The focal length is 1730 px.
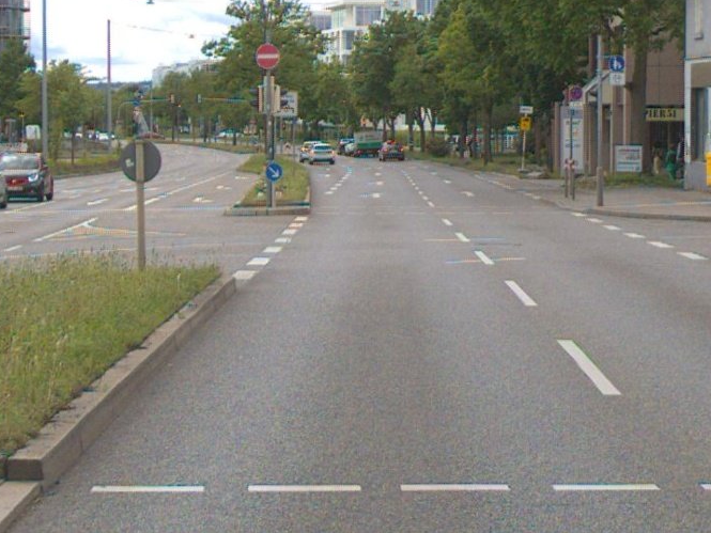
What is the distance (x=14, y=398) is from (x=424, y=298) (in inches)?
357

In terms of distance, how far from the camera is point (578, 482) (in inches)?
321

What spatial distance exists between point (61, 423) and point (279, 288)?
9891 millimetres

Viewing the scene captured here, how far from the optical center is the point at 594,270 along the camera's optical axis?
846 inches

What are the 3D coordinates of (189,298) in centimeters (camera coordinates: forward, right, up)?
(1543, -146, -27)

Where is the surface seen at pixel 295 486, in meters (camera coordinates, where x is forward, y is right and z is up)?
(8.17, -0.27, -0.97)

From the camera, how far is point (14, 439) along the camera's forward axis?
817cm

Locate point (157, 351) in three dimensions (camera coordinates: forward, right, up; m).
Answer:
(11.68, -1.32, -0.54)

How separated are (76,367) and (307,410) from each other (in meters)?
1.36

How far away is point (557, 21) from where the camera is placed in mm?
57759

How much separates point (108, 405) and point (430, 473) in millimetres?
2142

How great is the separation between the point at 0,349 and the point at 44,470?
2.68 metres

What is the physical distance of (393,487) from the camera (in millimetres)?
8093

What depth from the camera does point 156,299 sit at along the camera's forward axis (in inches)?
589

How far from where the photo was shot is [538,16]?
57.9m

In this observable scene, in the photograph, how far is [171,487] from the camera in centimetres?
812

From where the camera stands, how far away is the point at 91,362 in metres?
10.6
